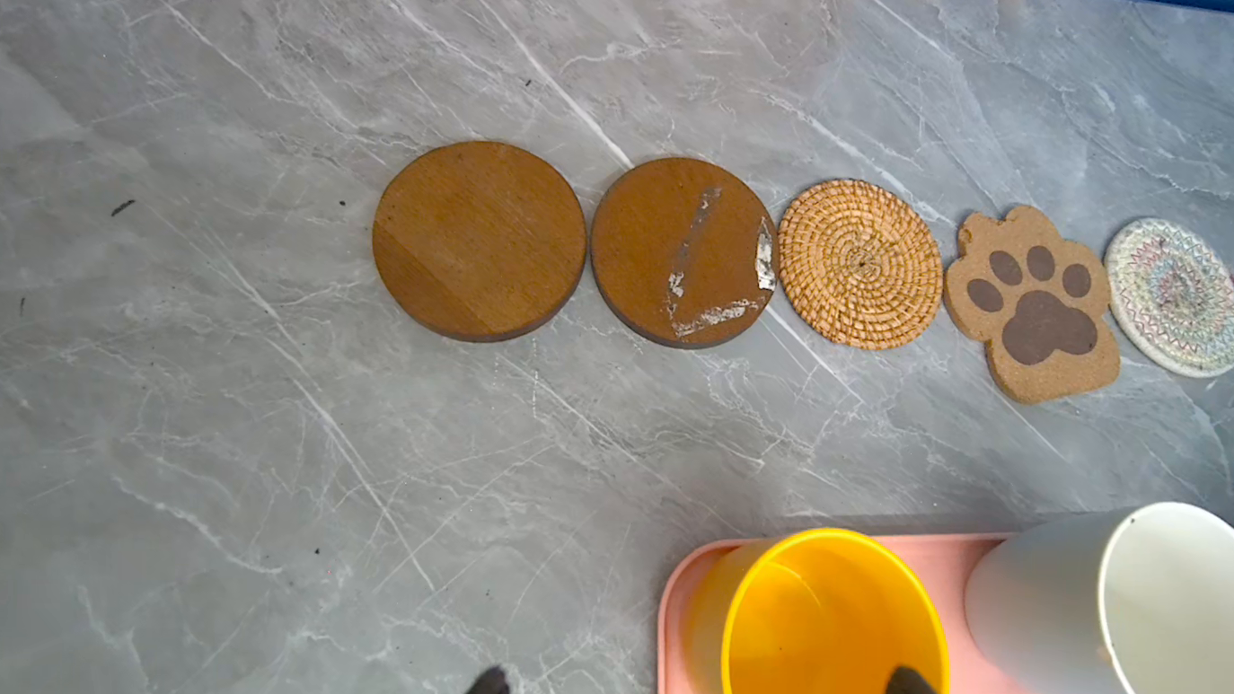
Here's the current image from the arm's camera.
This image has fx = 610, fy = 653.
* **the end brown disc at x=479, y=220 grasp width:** 4.2 in
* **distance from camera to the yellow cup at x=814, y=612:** 11.5 in
